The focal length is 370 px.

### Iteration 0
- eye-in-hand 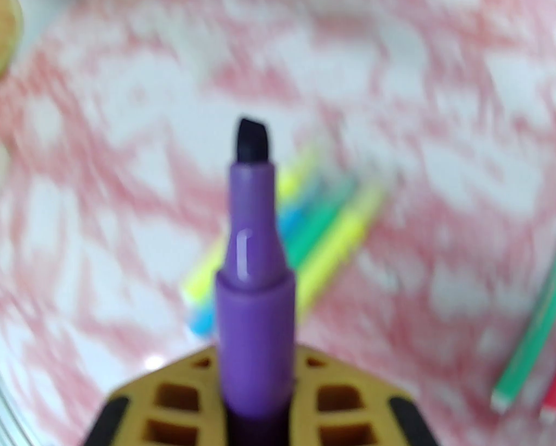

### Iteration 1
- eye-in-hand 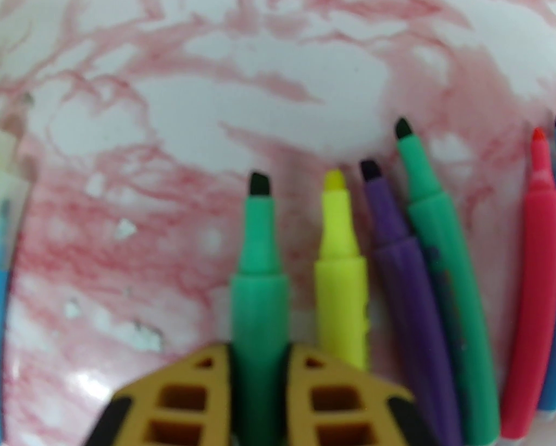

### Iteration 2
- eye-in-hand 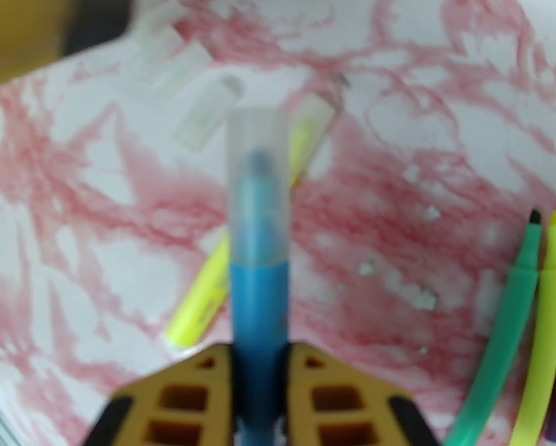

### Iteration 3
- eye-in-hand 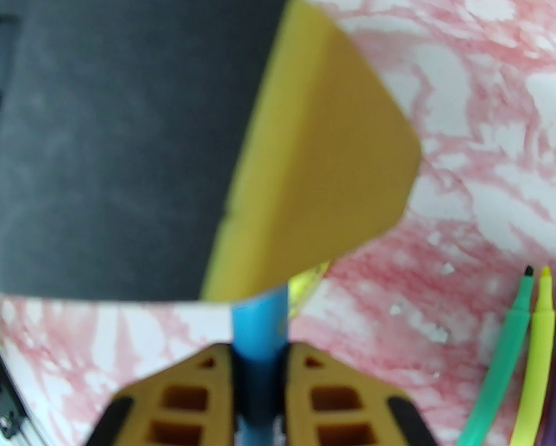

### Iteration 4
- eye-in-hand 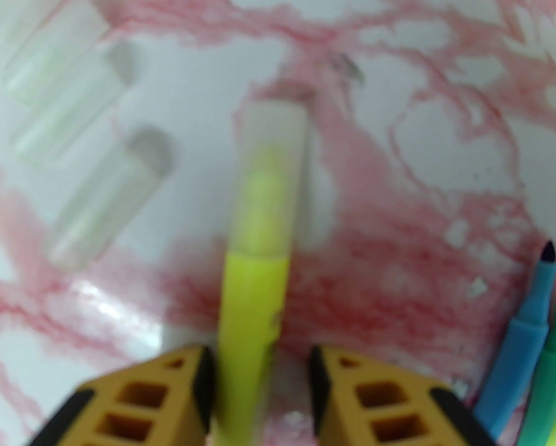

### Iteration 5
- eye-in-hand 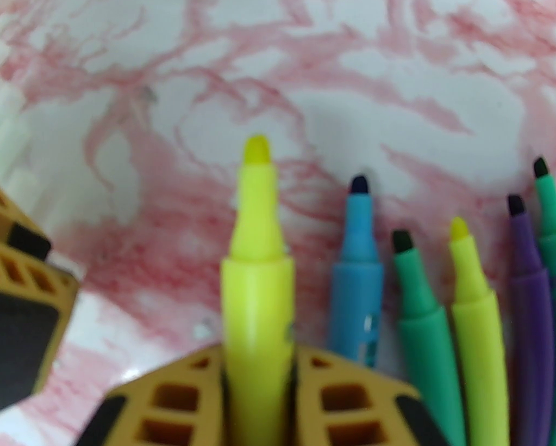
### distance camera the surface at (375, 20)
11.6 cm.

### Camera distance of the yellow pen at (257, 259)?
7.2 cm.

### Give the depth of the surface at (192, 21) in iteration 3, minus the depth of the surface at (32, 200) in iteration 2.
-17.7 cm.

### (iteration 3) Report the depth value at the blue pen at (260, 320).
8.1 cm.

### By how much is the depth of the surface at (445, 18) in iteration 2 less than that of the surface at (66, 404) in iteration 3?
8.7 cm.

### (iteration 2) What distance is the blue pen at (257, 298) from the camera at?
8.1 cm.

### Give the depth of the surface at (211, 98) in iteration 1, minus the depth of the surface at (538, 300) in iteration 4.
2.9 cm.

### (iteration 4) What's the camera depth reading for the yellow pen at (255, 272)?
8.2 cm.

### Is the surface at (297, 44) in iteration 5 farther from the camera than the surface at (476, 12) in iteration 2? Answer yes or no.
No.

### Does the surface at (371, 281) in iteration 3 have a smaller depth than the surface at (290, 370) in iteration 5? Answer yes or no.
No.

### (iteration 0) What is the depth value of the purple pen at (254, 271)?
5.5 cm.

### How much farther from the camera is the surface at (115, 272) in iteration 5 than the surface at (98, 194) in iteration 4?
2.6 cm.

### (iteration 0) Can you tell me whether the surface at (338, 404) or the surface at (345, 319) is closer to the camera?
The surface at (338, 404).

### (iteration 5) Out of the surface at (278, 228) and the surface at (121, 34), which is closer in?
The surface at (278, 228).

